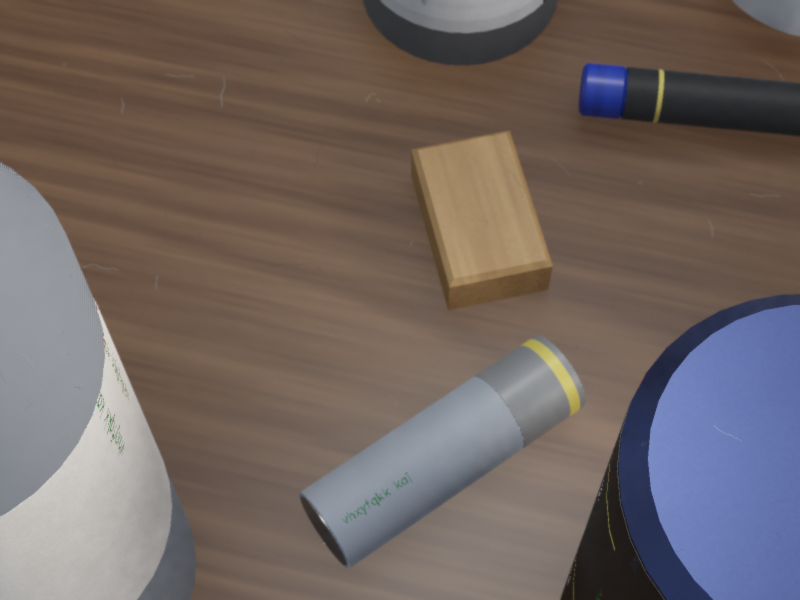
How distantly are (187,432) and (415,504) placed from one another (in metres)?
0.064

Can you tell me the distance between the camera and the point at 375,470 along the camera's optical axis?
0.325 m

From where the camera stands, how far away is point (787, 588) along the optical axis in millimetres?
209

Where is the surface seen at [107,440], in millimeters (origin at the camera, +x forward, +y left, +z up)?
(241, 50, -24)

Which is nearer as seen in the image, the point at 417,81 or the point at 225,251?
the point at 225,251

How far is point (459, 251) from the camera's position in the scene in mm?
357

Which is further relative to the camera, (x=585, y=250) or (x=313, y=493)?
(x=585, y=250)

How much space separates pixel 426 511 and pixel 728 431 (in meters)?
0.122

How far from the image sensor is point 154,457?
0.283 meters

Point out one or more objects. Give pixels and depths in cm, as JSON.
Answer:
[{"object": "battery", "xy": [442, 450], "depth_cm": 32.8}]

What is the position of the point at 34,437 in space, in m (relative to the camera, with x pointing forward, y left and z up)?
(0.212, 0.055, -0.021)

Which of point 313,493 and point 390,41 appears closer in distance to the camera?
point 313,493

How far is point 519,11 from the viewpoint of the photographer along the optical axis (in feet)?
1.273

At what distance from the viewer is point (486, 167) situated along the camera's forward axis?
369 mm

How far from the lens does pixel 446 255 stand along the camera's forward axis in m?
0.357

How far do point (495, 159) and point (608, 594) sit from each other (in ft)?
0.506

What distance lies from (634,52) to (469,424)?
13.5cm

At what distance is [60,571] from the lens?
25.3cm
